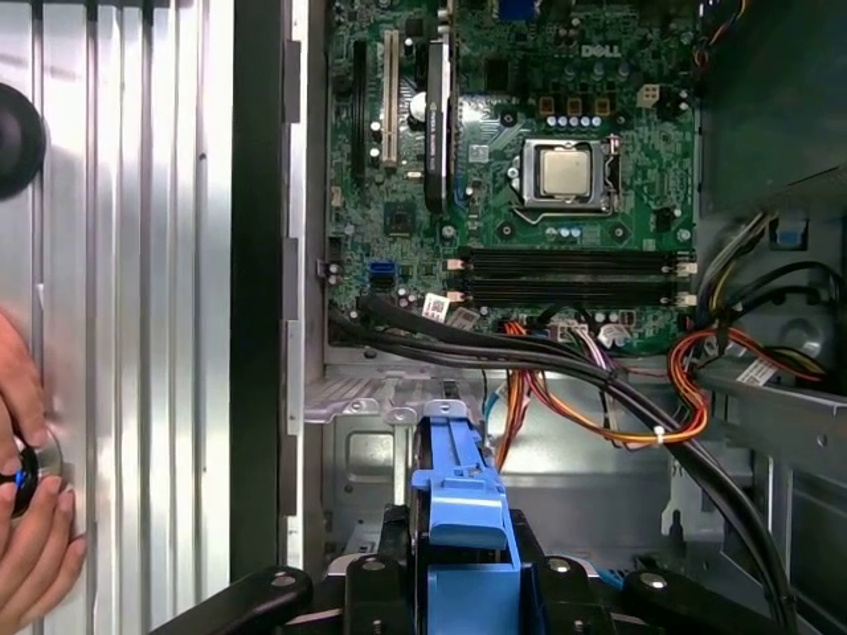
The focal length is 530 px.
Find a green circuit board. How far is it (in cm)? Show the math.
Position in the image: (557, 76)
Edge pixels: (330, 156), (694, 156)
Span in the image = 694 - 330 = 364 px
Physical span ~ 24.2 cm
Distance from the camera = focal length * physical span / span in the image = 530 * 24.2 / 364 = 35.2 cm
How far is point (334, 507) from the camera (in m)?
0.365
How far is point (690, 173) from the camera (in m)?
0.346
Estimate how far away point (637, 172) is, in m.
0.347
